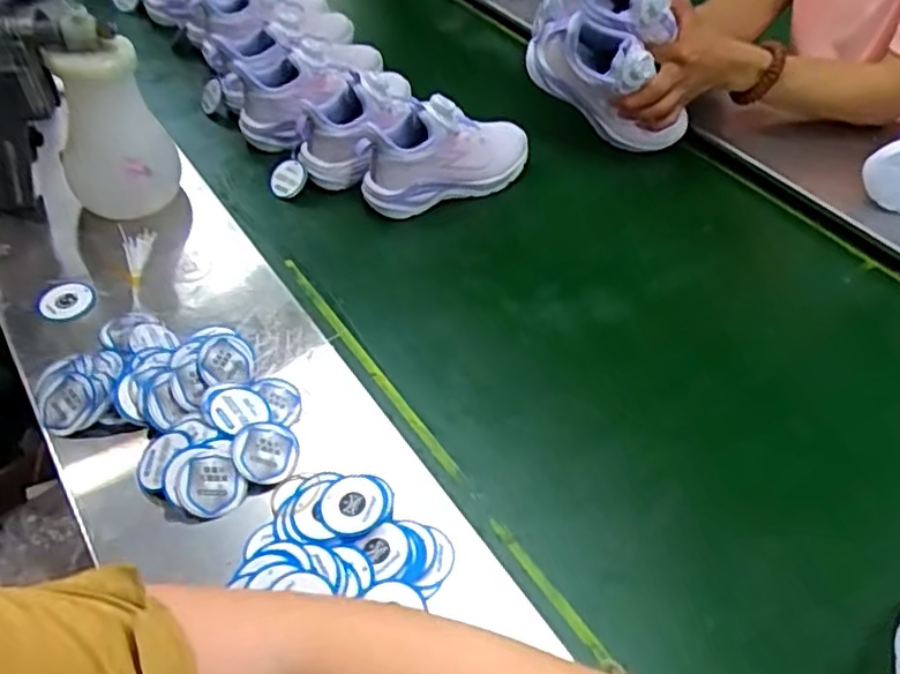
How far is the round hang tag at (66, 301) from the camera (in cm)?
63.4
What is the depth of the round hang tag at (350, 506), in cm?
52.0
